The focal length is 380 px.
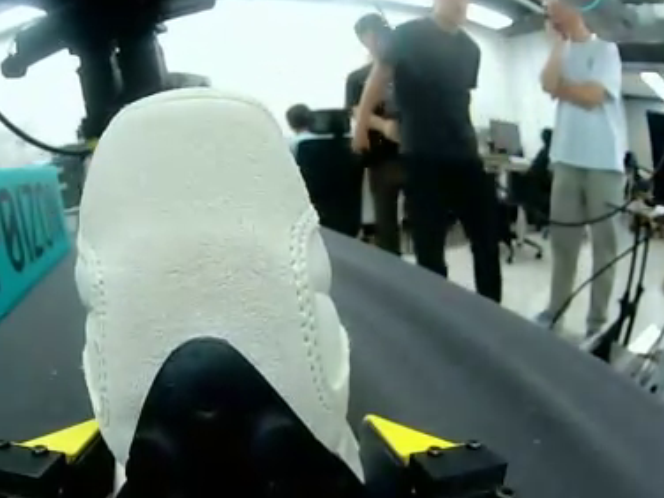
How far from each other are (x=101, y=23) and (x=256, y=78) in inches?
126.97

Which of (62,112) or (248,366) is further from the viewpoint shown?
(62,112)

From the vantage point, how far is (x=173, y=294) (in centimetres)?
7.6

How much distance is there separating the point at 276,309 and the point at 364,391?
0.101 metres

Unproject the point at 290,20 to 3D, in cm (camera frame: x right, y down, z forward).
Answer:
(-25.0, -212.4, 298.9)

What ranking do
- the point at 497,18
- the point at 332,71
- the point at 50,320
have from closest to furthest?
the point at 50,320
the point at 332,71
the point at 497,18

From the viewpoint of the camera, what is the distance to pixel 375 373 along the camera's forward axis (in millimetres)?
178

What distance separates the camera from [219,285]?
0.260 feet

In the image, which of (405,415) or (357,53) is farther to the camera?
(357,53)

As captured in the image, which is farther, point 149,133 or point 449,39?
point 449,39

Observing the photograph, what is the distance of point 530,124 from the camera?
13.903 feet

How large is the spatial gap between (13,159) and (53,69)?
0.863m

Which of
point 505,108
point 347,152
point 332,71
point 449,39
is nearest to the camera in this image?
point 449,39

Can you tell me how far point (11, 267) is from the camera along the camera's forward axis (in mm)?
296

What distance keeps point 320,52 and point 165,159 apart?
3.586 metres

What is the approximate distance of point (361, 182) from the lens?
2.237 metres

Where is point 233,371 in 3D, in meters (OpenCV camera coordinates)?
(-0.019, 0.025, 0.071)

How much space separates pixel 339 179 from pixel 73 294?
1917 millimetres

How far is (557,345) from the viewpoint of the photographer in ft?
0.632

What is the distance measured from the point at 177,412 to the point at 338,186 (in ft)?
7.019

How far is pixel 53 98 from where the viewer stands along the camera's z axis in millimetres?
2263

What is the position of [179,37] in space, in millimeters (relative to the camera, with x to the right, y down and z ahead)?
(-1175, -1865, 2650)

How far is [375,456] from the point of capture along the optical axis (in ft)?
0.295
